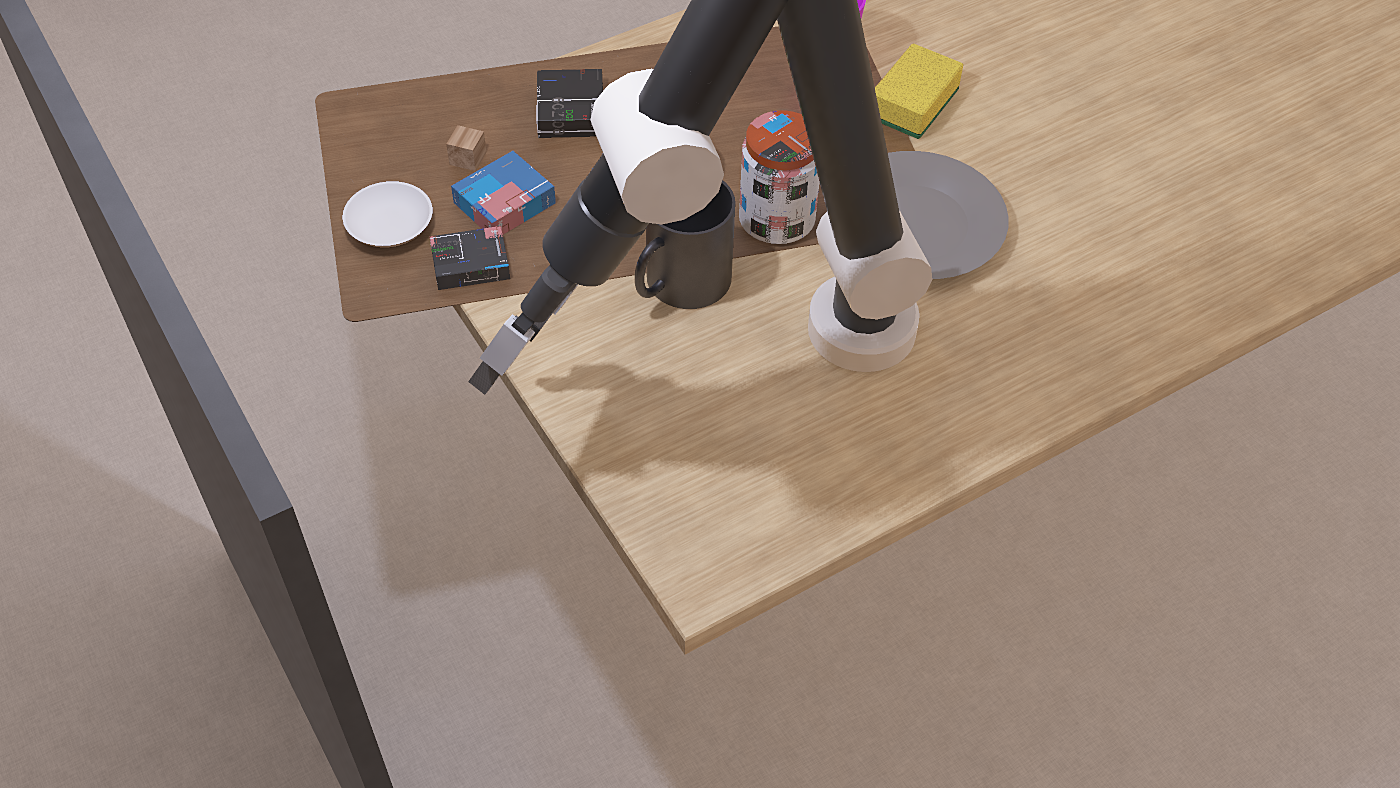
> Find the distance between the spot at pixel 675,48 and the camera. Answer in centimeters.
114
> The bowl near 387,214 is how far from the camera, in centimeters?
162
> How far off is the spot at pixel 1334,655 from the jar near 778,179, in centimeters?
110
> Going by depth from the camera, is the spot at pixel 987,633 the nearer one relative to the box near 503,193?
no
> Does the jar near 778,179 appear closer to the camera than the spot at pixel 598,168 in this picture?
no
